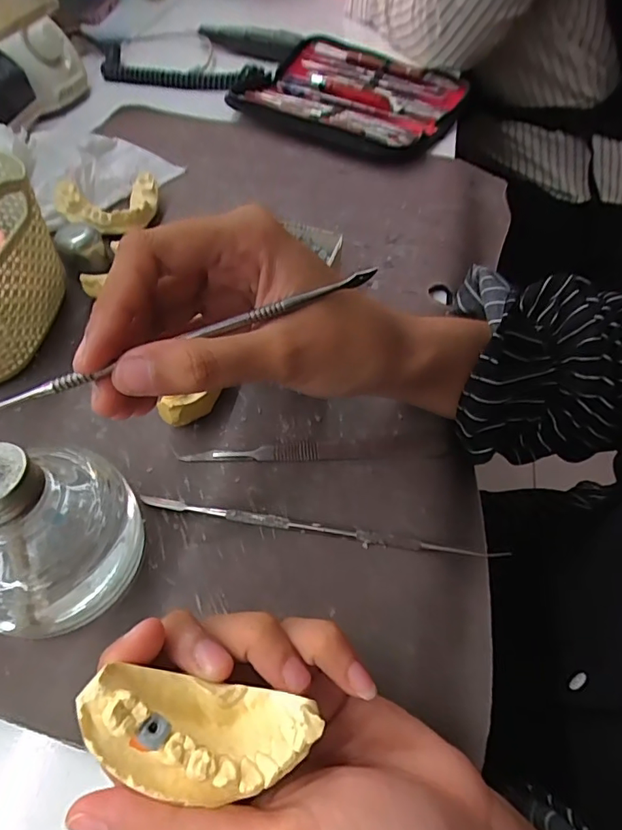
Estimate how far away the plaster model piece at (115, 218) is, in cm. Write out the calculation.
Opposite edges: (54, 207), (158, 199)
Physical span: about 7.7 cm
Apparent span = sqrt((158 - 54)^2 + (207 - 199)^2) = 104 px
Focal length: about 500 px
Distance from the camera = focal length * physical span / apparent span = 500 * 7.7 / 104 = 37.0 cm
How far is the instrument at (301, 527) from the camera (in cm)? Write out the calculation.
Opposite edges: (140, 499), (503, 557)
Physical span: about 17.6 cm
Apparent span = sqrt((503 - 140)^2 + (557 - 499)^2) = 368 px
Distance from the camera = focal length * physical span / apparent span = 500 * 17.6 / 368 = 23.9 cm
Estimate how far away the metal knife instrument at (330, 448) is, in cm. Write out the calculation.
Opposite edges: (179, 457), (448, 443)
Physical span: about 14.3 cm
Apparent span = sqrt((448 - 179)^2 + (457 - 443)^2) = 269 px
Distance from the camera = focal length * physical span / apparent span = 500 * 14.3 / 269 = 26.6 cm
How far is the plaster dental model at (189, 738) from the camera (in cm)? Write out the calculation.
Opposite edges: (76, 697), (317, 741)
Physical span: about 6.8 cm
Apparent span = sqrt((317 - 76)^2 + (741 - 697)^2) = 245 px
Distance from the camera = focal length * physical span / apparent span = 500 * 6.8 / 245 = 13.9 cm
